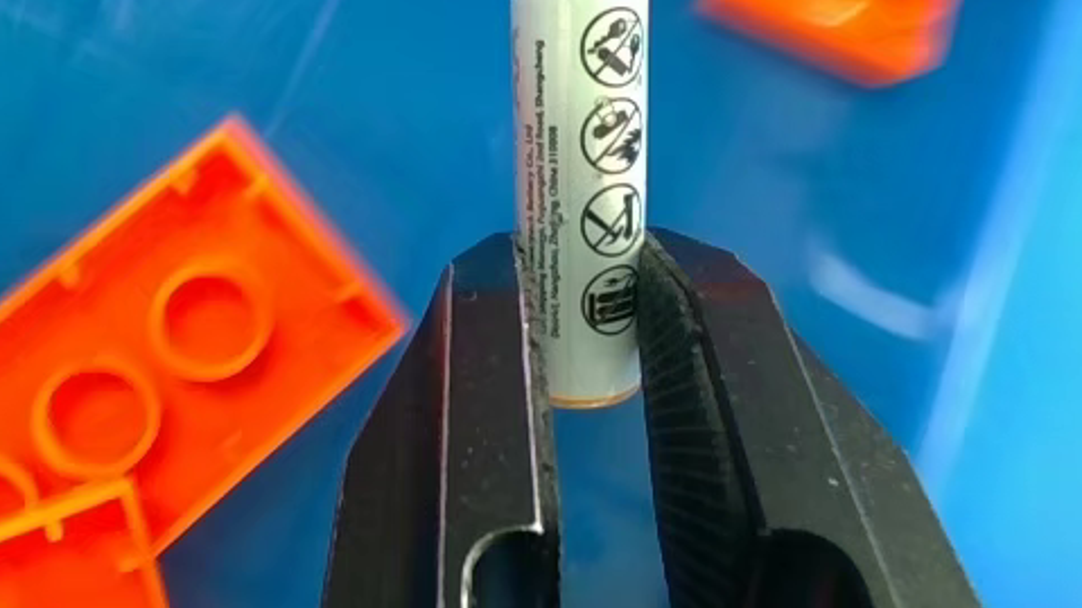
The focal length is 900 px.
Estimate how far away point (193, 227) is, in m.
0.107
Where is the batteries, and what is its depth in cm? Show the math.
Position in the image: (579, 186)
Edges: (516, 180), (647, 180)
Size in the image = 647 - 516 = 131 px
Real size: about 1.4 cm
Depth = focal length * real size / size in the image = 900 * 1.4 / 131 = 9.6 cm
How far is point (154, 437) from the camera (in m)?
0.099
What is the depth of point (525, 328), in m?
0.078
